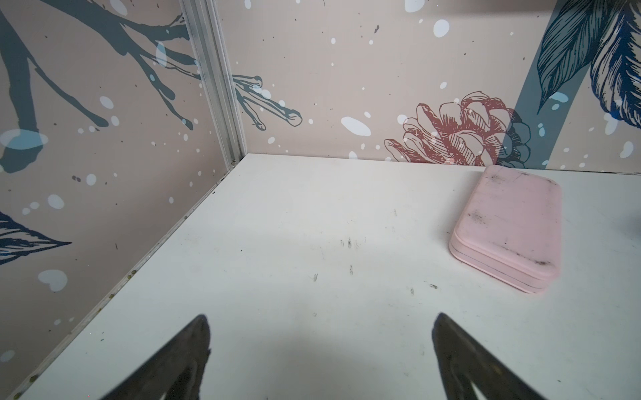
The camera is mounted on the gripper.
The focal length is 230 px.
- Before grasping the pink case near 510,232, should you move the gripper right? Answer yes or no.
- Yes
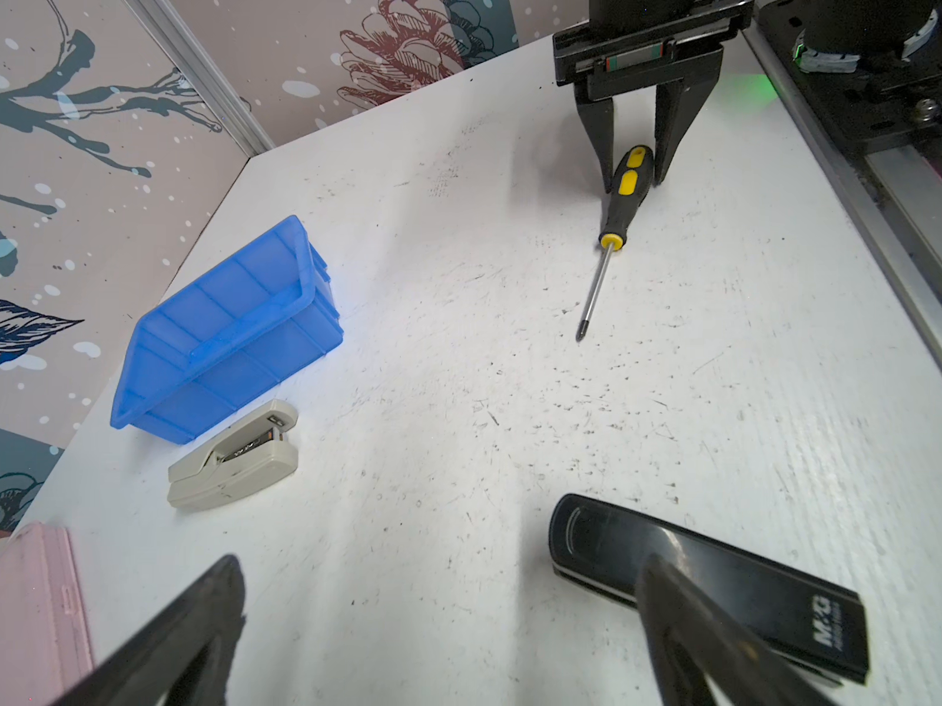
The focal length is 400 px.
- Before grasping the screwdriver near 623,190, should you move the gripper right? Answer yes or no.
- Yes
